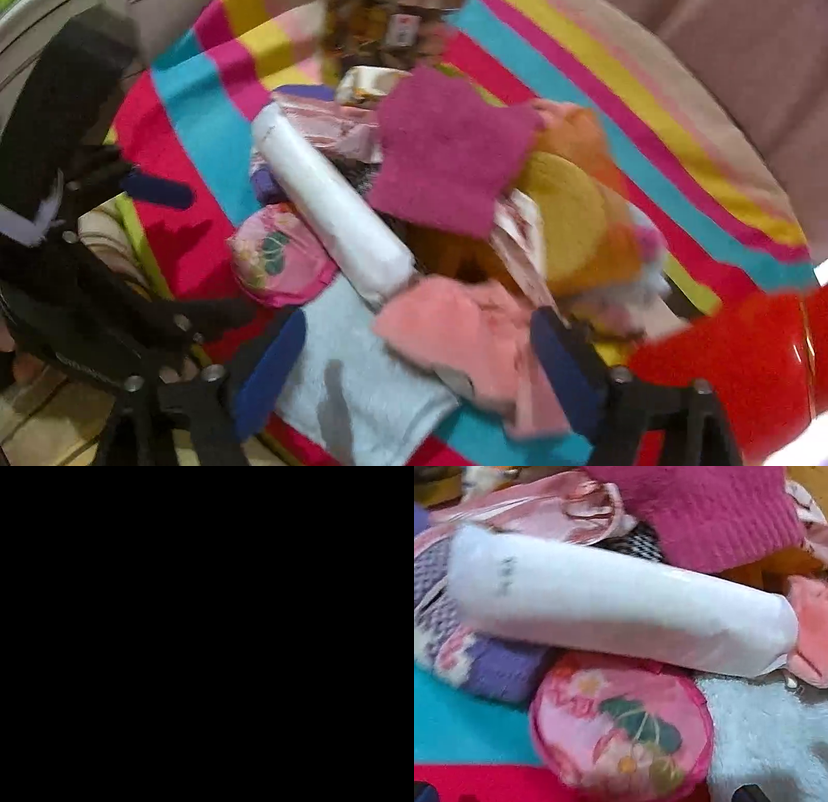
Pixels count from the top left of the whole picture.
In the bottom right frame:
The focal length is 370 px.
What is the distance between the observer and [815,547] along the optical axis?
0.18 meters

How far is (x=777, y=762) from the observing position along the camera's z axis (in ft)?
0.45

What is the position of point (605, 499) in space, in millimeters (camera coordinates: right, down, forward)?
(-5, -55, 145)

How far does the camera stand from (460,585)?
0.10 metres

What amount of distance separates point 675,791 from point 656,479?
12.2 centimetres

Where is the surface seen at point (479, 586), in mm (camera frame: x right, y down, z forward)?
(-41, -15, 103)

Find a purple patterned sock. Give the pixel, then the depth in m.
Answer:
(424, 621), 0.132 m

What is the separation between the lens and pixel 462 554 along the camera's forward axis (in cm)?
10.0

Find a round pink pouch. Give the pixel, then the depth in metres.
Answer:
(621, 733), 0.124 metres

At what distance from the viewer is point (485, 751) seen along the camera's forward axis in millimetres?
130

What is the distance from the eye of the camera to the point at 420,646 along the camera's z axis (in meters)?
0.13

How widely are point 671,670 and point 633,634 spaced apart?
1.35 inches

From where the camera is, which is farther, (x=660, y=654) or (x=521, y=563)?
(x=660, y=654)

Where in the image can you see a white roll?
[621,608]

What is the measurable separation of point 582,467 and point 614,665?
0.276 feet

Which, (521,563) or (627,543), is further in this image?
(627,543)

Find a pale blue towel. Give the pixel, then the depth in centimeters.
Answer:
(787,752), 13.8 centimeters

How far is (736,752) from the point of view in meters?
0.14

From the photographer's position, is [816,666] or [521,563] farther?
[816,666]

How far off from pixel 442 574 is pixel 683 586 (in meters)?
0.10

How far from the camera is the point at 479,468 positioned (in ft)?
0.49
